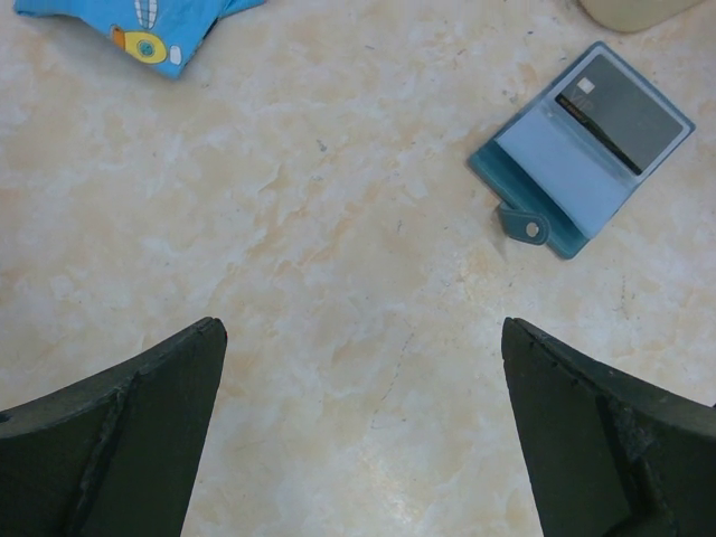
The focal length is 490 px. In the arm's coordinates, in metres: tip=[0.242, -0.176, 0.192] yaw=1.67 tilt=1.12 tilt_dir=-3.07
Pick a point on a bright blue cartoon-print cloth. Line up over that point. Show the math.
Bright blue cartoon-print cloth: at (157, 28)
Going straight down, the gripper lands at: (347, 364)
Gap right in the picture ≈ -0.135 m
Gap up in the picture ≈ 0.225 m
Picture right, in the arm's axes = (cos(yaw), sin(yaw)) = (cos(1.67), sin(1.67)) = (-0.099, 0.995)
Picture up, in the arm's axes = (-sin(yaw), cos(yaw)) = (-0.995, -0.099)
Move = gap right × picture right + gap up × picture up = -0.135 × (-0.099, 0.995) + 0.225 × (-0.995, -0.099) = (-0.211, -0.157) m
New position = tip + move = (0.242, -0.176) + (-0.211, -0.157) = (0.031, -0.333) m
Length of the move = √((-0.211)² + (-0.157)²) = 0.263 m
Lined up already (within 0.02 m)? 0.263 ≥ 0.02, so no
